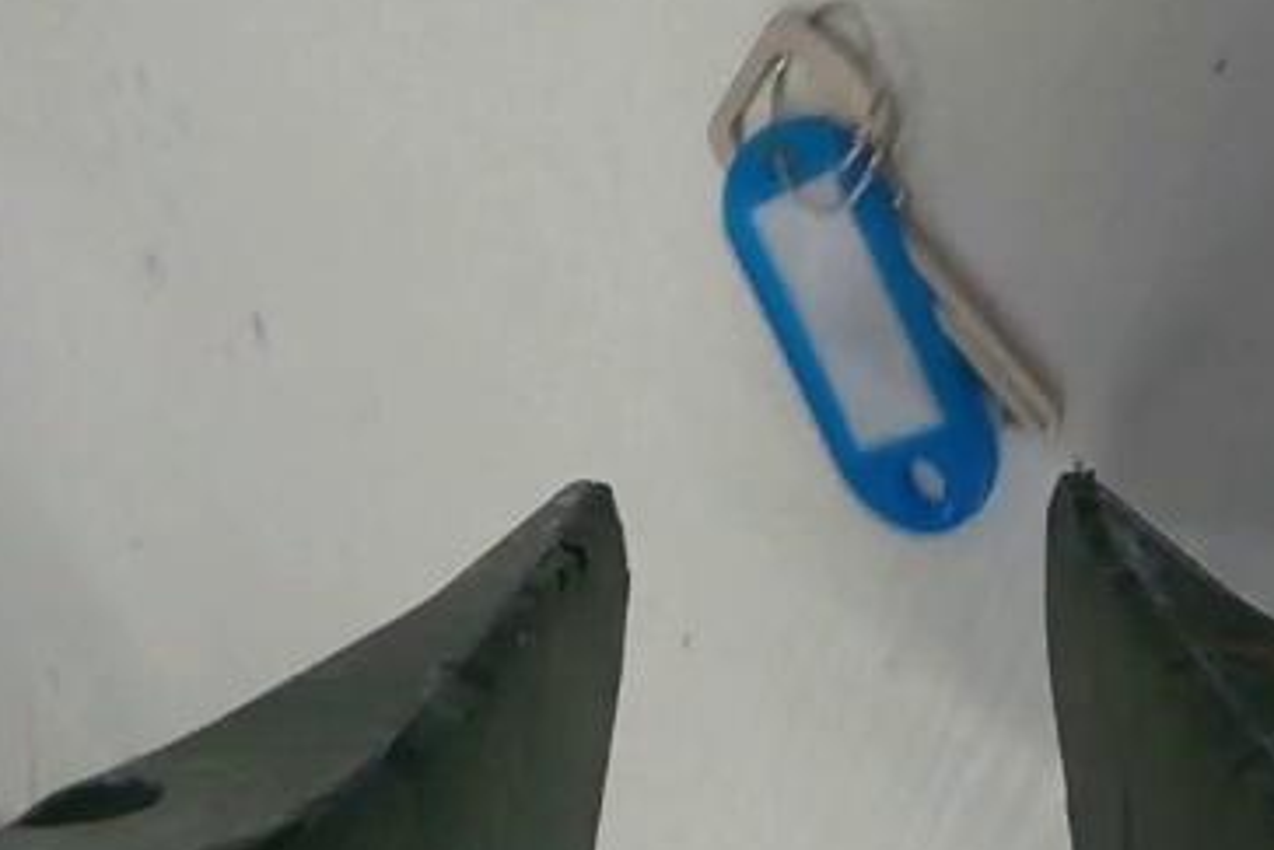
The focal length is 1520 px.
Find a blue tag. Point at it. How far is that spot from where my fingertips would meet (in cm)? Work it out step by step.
Where the fingertips would meet: pixel (832, 506), depth ~ 14.9 cm
Blue tag: pixel (890, 383), depth ~ 16.5 cm
Forward = object depth - fingertip depth = 16.5 - 14.9 = 1.6 cm
Right of the fingertips ~ 0.6 cm
Down from the fingertips ~ -1.1 cm
Straight-line distance = sqrt(forward**2 + right**2 + down**2) = sqrt(1.6**2 + 0.6**2 + (-1.1)**2) = 2.0 cm
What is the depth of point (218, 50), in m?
0.24
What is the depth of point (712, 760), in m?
0.21
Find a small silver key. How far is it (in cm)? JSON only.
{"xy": [806, 47], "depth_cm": 16.2}
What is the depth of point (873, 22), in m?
0.16
